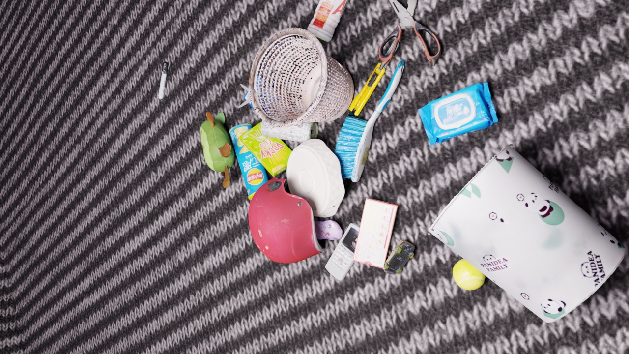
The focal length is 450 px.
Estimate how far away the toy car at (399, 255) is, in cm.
104.6
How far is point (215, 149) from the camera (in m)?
1.278
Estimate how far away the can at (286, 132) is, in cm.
120.2
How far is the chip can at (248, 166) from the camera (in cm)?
129.2
